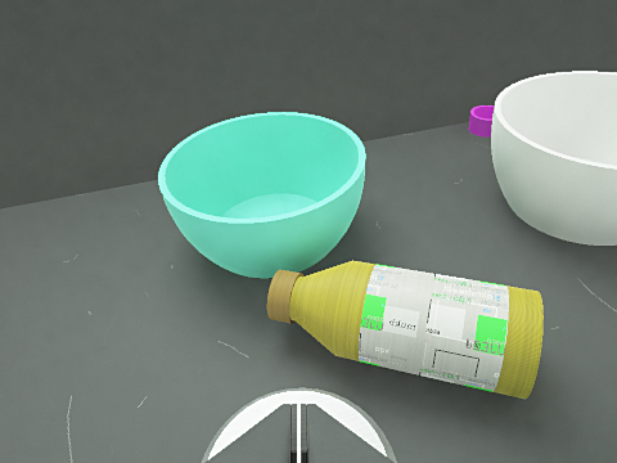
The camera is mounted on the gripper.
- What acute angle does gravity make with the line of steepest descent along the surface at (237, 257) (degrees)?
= 15
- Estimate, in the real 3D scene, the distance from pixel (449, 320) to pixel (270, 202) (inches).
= 8
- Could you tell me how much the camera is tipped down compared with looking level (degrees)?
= 40
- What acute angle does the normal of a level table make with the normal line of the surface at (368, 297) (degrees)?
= 24
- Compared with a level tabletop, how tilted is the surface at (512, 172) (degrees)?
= 79
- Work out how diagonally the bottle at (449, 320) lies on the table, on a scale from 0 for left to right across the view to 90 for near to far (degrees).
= 18
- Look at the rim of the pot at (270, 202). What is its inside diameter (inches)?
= 5
